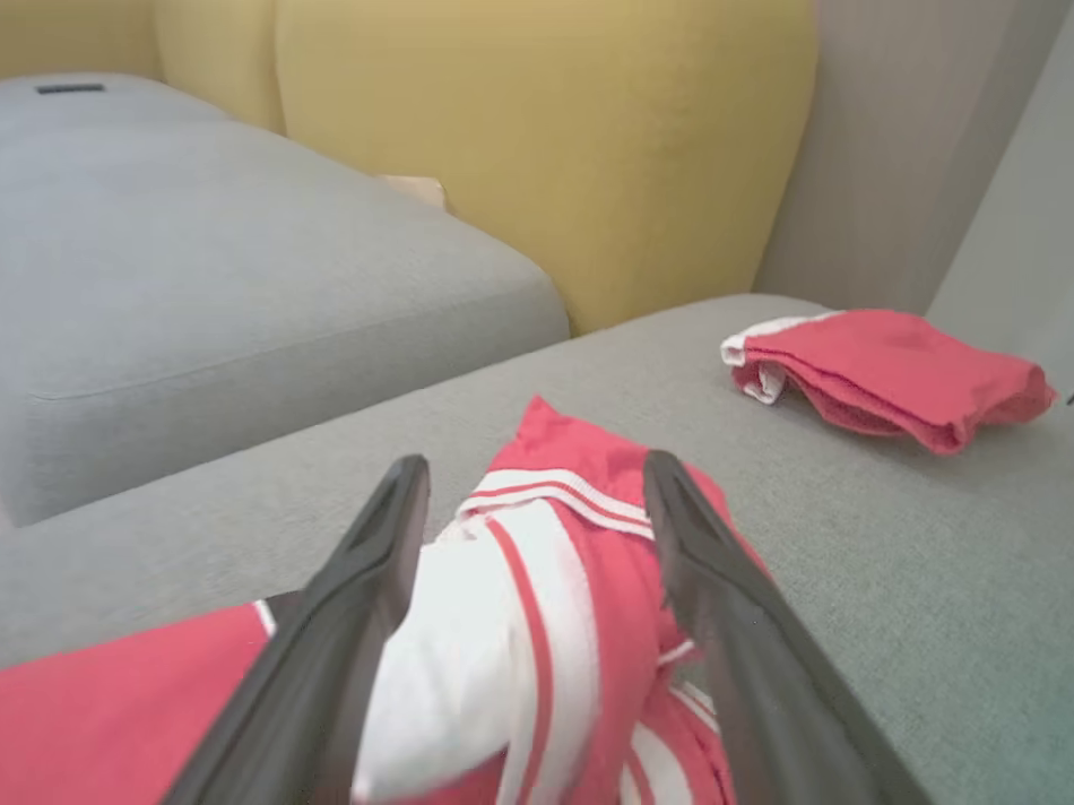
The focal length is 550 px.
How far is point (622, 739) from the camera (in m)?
0.115
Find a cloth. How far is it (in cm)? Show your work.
Location: (897, 379)
Endpoints: (736, 333), (1039, 414)
Apparent size = √((1039 - 736)² + (414 - 333)²) = 314 px
Real size ≈ 20.2 cm
Depth = focal length × real size / apparent size = 550 × 20.2 / 314 = 35.4 cm
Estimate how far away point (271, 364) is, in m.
0.467
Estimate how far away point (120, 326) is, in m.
0.442
